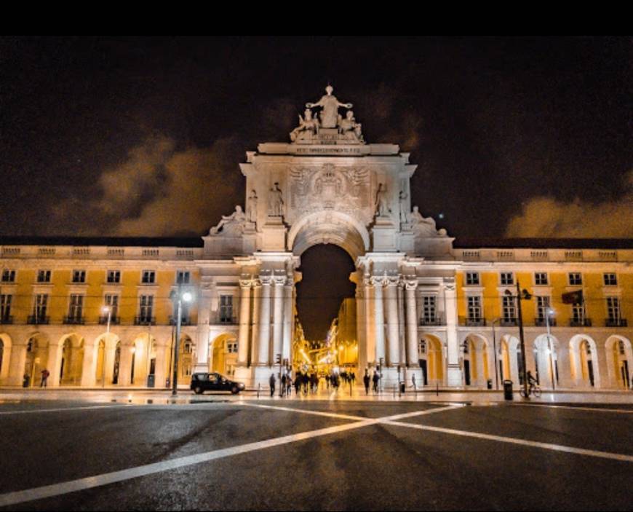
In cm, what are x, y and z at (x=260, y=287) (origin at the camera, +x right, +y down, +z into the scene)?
(-506, 281, 4341)

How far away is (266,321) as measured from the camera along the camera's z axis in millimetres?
42625

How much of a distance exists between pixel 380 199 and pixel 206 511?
4080 centimetres

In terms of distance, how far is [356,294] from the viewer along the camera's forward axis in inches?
1970

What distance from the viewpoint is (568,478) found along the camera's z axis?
745cm

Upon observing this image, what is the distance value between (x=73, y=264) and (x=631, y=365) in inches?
2136

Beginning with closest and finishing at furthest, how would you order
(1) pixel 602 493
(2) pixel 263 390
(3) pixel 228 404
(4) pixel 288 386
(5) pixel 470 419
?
(1) pixel 602 493 < (5) pixel 470 419 < (3) pixel 228 404 < (4) pixel 288 386 < (2) pixel 263 390

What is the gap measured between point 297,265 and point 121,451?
37.6m

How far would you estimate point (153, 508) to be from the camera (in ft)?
19.2

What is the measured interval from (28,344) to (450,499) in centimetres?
5270

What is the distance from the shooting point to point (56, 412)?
60.1 ft

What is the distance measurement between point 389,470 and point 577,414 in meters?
13.8

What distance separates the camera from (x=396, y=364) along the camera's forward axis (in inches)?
1649

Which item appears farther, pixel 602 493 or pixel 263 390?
pixel 263 390

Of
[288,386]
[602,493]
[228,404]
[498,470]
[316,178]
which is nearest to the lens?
[602,493]

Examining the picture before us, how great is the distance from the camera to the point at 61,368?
166 feet

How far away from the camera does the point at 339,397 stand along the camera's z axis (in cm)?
2920

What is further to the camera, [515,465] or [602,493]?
[515,465]

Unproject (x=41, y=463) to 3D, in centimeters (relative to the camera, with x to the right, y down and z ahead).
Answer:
(-490, 369, 862)

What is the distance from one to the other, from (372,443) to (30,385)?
45.3 metres

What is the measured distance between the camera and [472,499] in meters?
6.30

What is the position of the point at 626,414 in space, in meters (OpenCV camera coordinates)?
(11.90, 6.10, 18.61)

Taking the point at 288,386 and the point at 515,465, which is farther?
the point at 288,386
